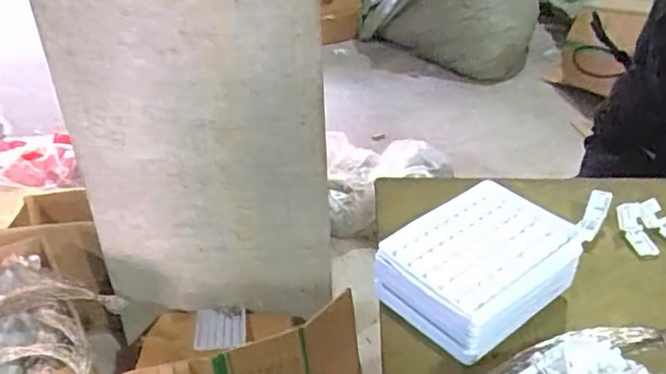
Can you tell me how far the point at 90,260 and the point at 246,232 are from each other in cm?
35.2

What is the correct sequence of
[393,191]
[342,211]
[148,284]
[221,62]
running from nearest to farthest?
[393,191] → [221,62] → [148,284] → [342,211]

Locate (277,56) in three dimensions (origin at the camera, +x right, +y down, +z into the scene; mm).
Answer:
(-87, -204, 945)

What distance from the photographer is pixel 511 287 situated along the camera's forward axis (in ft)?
1.400

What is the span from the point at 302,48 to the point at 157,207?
414 mm

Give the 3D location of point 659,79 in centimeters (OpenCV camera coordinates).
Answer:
(45.4, -15.0, 85.9)

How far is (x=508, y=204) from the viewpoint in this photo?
49.6cm

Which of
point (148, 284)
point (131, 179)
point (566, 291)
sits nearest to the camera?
point (566, 291)

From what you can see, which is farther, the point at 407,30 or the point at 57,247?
the point at 407,30

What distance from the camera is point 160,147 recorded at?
103.5cm

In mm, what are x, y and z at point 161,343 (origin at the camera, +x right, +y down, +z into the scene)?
(-316, 288, 1119)

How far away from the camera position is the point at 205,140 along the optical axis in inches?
40.42

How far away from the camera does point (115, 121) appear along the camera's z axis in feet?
3.262

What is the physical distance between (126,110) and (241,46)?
0.737ft

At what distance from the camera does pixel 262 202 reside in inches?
44.25

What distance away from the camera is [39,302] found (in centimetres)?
101.4

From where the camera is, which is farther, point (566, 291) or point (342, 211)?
point (342, 211)

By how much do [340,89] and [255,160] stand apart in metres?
1.278

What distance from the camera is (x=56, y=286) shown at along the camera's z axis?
1.031m

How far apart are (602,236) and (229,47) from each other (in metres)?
0.601

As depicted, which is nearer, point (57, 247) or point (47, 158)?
point (57, 247)

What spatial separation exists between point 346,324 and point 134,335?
471mm

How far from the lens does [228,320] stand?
123.1 cm
